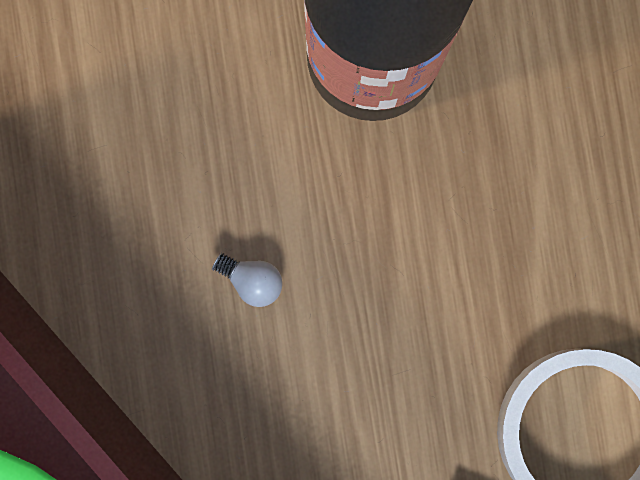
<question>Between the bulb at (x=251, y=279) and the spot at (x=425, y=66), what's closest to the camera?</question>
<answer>spot at (x=425, y=66)</answer>
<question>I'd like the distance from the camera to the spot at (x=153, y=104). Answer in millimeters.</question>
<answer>748</answer>
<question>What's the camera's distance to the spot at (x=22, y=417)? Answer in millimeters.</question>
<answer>734</answer>
